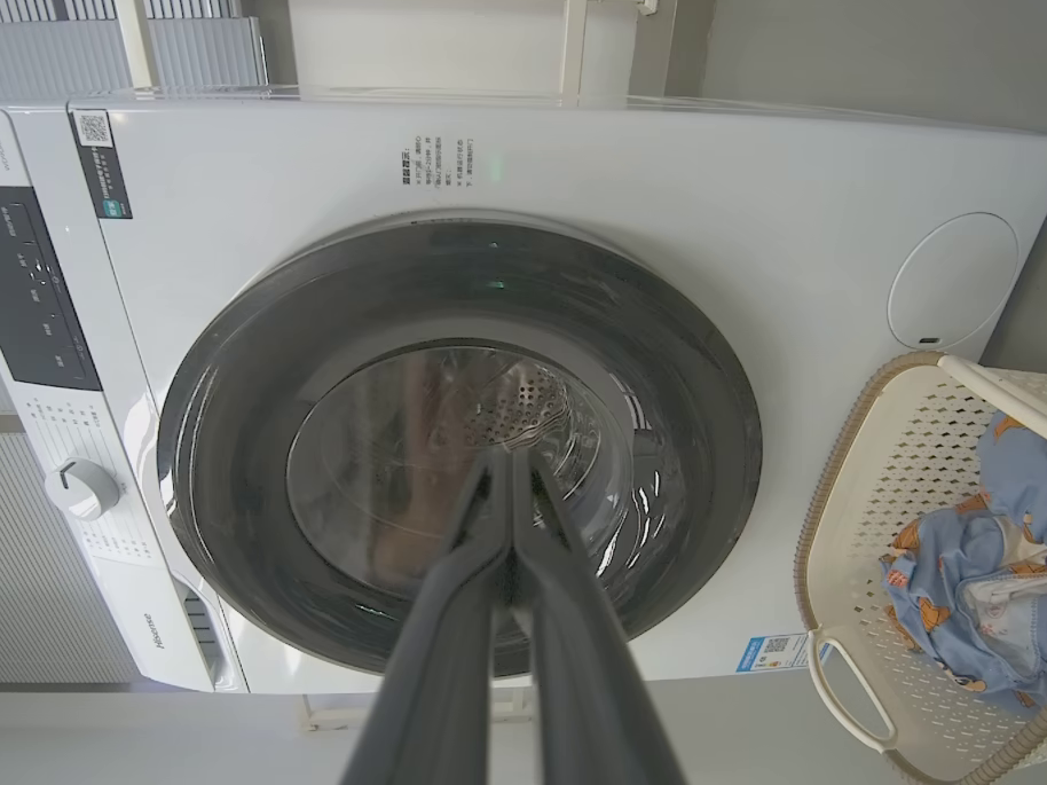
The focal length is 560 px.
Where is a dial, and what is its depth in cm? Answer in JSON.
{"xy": [81, 491], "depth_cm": 45.4}
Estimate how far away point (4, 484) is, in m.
1.445
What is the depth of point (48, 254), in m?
0.371
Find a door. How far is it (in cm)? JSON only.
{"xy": [219, 464], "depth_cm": 40.9}
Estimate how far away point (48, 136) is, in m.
0.333
